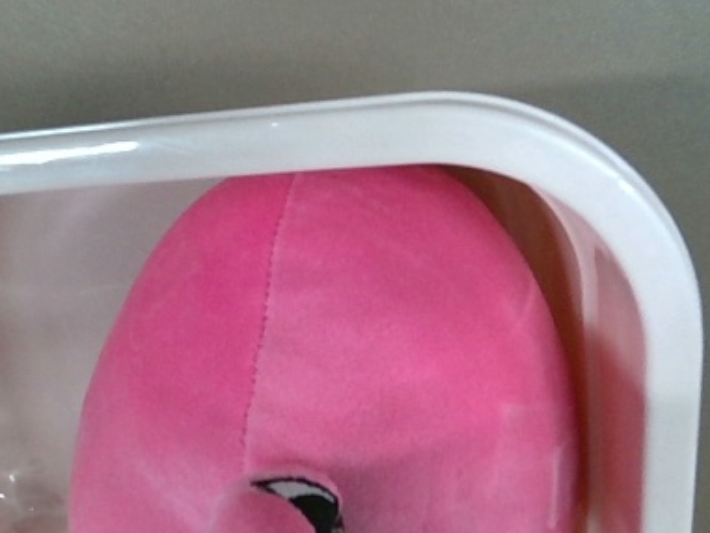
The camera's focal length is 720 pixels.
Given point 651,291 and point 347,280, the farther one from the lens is point 347,280.
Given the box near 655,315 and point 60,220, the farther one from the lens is point 60,220.
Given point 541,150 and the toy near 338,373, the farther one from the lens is the toy near 338,373.
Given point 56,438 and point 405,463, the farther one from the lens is point 56,438.
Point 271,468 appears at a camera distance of 0.149 m.
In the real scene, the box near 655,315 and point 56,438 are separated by 0.299 m, point to point.
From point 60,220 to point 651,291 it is 0.254 m.
